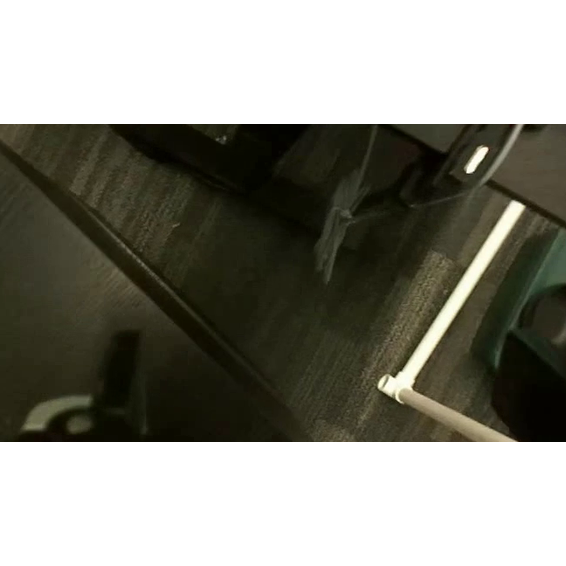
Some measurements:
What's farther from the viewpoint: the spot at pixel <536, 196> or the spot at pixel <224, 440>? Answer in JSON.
{"answer": "spot at pixel <536, 196>"}
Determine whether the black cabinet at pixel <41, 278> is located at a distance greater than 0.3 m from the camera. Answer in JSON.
{"answer": true}
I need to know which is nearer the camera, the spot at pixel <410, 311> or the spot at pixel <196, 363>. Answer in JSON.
{"answer": "spot at pixel <196, 363>"}
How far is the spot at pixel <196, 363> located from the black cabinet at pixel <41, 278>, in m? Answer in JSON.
{"answer_m": 0.126}
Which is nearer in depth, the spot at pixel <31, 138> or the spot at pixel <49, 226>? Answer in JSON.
{"answer": "spot at pixel <49, 226>"}
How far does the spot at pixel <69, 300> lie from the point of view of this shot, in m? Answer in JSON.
{"answer_m": 0.442}
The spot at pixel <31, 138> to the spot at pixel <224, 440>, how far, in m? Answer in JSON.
{"answer_m": 0.921}
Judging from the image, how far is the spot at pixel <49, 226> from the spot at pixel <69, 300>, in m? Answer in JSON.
{"answer_m": 0.054}
